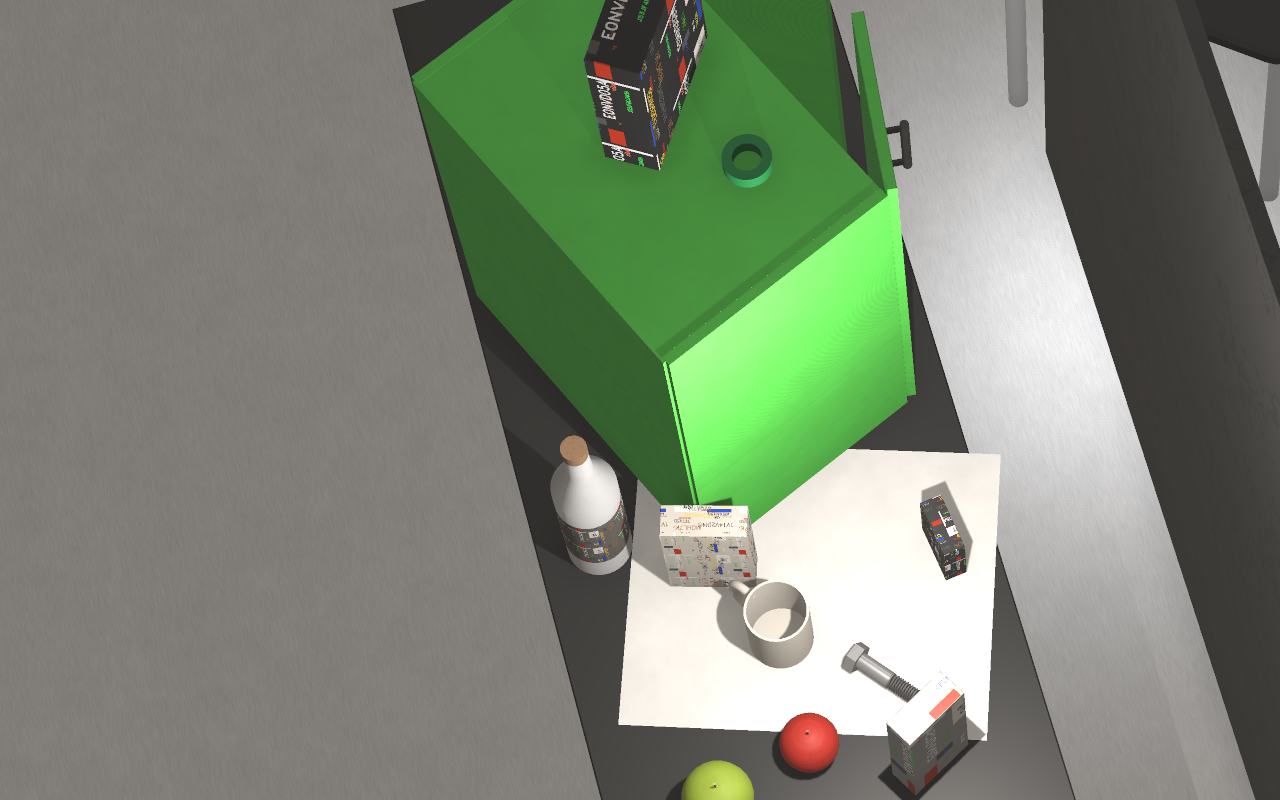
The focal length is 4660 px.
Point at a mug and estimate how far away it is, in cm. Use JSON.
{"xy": [776, 621], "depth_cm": 535.0}
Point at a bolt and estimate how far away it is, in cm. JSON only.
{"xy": [877, 671], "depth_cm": 529.4}
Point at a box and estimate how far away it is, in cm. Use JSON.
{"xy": [943, 537], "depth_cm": 528.5}
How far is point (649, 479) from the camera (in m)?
5.376
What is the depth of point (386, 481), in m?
6.475
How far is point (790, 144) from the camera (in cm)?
494.9
